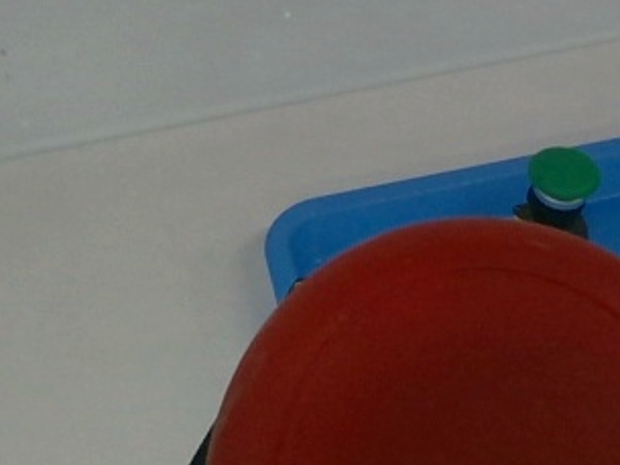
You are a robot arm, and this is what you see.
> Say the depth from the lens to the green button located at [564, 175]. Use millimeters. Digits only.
430
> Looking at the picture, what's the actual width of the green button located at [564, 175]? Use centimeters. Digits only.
3.7
